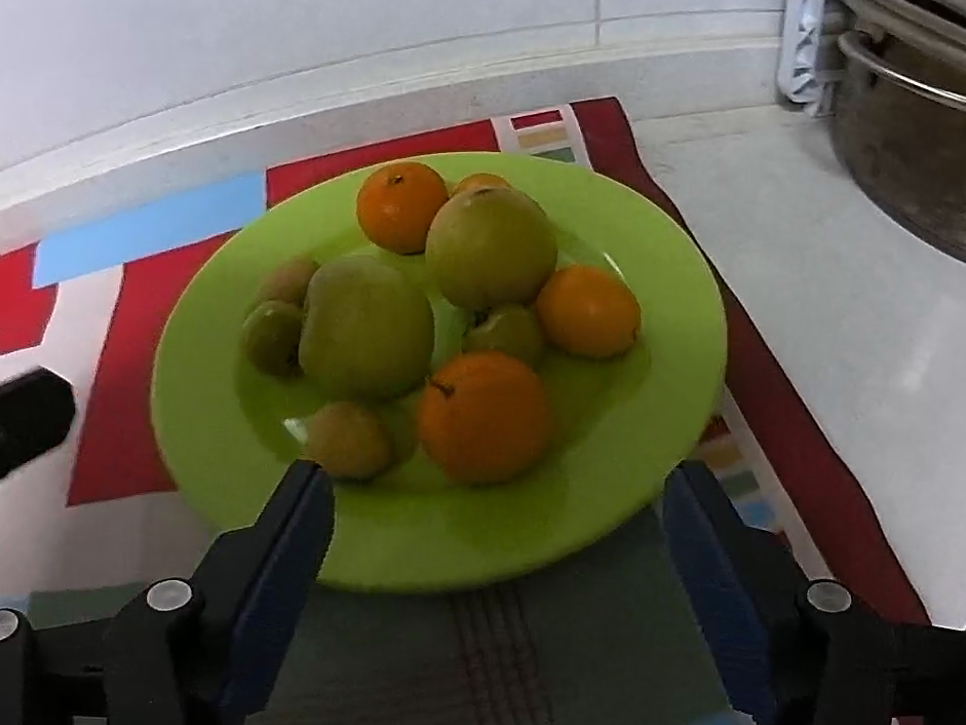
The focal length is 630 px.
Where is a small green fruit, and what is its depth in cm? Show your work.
Pixel: (269, 336)
Endpoints: (267, 373), (274, 300)
Apparent size = √((274 - 267)² + (373 - 300)²) = 73 px
True size ≈ 2.8 cm
Depth = focal length × true size / apparent size = 630 × 2.8 / 73 = 24.2 cm
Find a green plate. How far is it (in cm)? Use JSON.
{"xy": [633, 415], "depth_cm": 19.8}
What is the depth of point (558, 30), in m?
0.340
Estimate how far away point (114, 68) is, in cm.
28.6
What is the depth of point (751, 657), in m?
0.070
